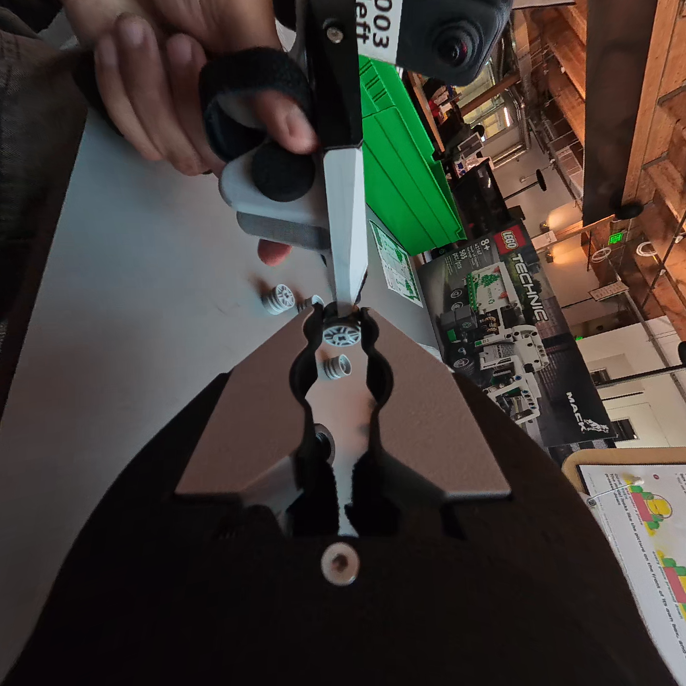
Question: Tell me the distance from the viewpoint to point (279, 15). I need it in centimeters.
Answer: 16.4 cm

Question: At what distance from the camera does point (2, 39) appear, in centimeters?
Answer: 20.8 cm

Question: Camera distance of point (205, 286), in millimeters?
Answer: 185 mm

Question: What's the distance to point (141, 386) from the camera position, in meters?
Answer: 0.139 m

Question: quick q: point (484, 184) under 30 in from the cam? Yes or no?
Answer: No

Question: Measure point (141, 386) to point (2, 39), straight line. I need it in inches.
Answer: 10.3 in

